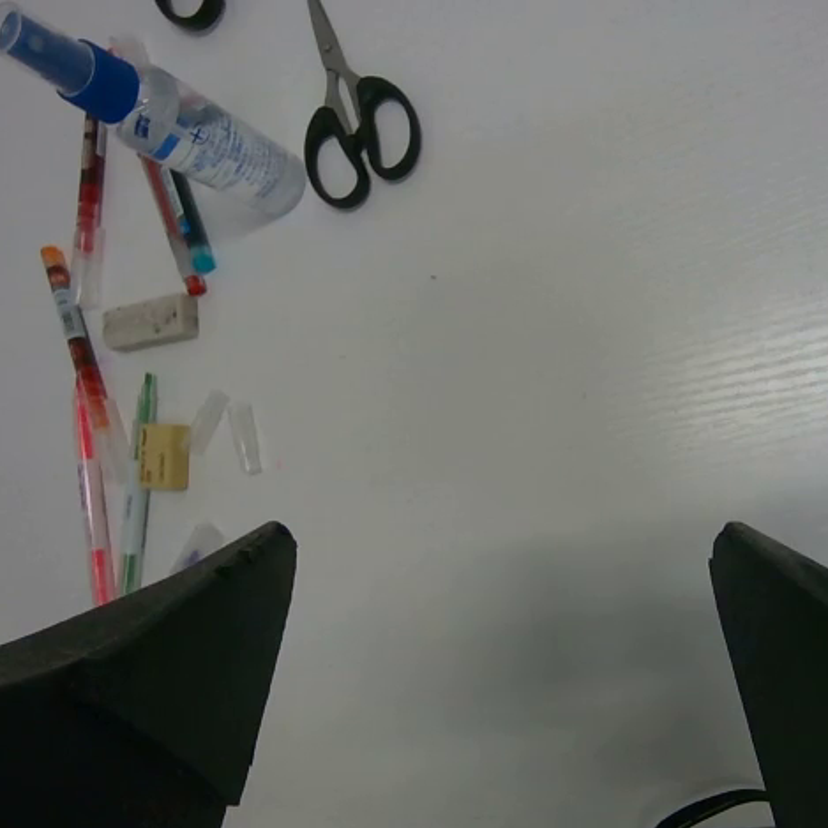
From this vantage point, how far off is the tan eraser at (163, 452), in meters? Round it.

0.33 m

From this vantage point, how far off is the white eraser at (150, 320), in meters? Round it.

0.34 m

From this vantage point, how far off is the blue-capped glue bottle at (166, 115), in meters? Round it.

0.25 m

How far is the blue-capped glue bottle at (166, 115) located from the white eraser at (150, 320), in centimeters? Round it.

12 cm

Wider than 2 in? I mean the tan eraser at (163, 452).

nope

